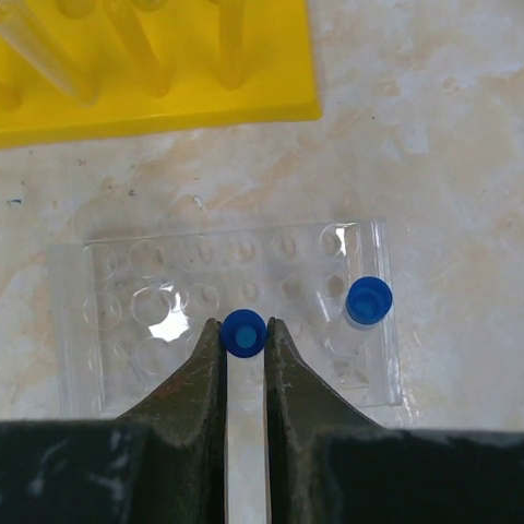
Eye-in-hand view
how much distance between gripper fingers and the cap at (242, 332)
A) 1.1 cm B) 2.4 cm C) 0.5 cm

B)

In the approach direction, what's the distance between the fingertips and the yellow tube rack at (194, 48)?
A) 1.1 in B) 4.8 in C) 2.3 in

B)

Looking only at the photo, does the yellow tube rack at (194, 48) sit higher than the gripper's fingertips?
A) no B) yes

B)

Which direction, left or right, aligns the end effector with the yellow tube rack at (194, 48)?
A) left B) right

A)

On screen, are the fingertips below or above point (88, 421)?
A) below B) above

B)

